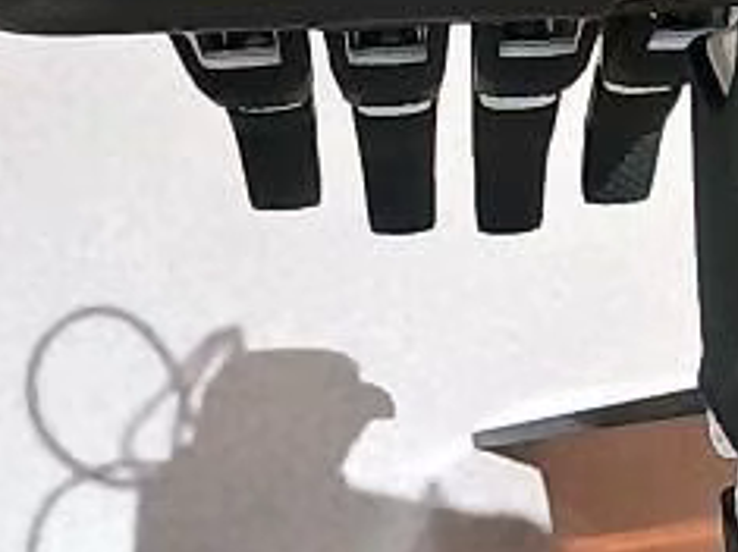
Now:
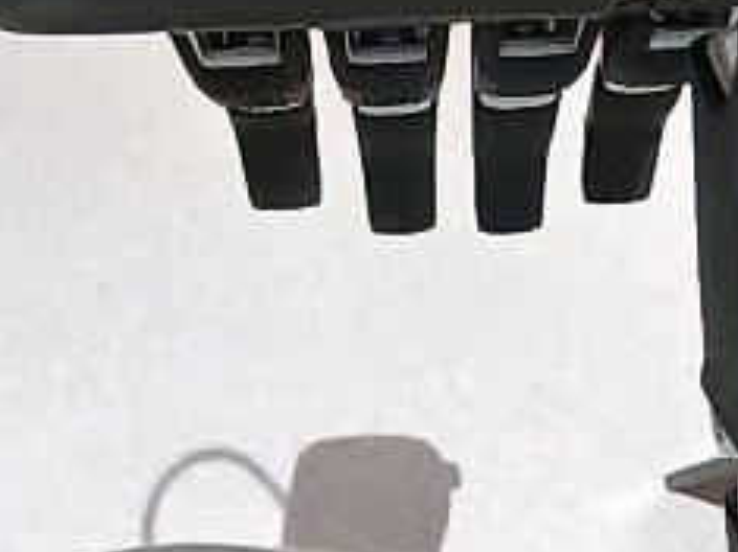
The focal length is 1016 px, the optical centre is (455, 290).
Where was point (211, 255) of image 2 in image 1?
[6, 196]
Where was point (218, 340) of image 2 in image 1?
[10, 288]
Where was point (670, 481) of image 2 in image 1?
[477, 440]
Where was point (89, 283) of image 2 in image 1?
out of view
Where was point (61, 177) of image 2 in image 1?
out of view
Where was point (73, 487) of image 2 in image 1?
out of view
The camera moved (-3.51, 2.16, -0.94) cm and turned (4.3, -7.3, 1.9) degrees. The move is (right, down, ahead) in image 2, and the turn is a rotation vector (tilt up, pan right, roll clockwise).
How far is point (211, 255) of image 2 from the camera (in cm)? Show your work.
Match in image 1: (6, 196)
Lens distortion: small
With the camera's turn undone = (6, 196) rotated by (-4.3, 7.3, -1.9) degrees = (153, 287)
Parallax in x = 153 - 211 = -58 px
Pixels from centre = 153 - 455 = -302 px
Depth = (focal length * move right - pixels from centre * move ahead) / parallax = (1016 * (-3.51) - (-302) * (-0.94)) / (-58) = (-3566.16 - 283.88) / (-58) = -3850.04 / (-58) = 66.4 cm
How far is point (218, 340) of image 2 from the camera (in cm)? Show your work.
Match in image 1: (10, 288)
Lens distortion: small
With the camera's turn undone = (10, 288) rotated by (-4.3, 7.3, -1.9) degrees = (157, 375)
Parallax in x = 157 - 218 = -61 px
Pixels from centre = 157 - 455 = -298 px
Depth = (focal length * move right - pixels from centre * move ahead) / parallax = (1016 * (-3.51) - (-298) * (-0.94)) / (-61) = (-3566.16 - 280.12) / (-61) = -3846.28 / (-61) = 63.1 cm
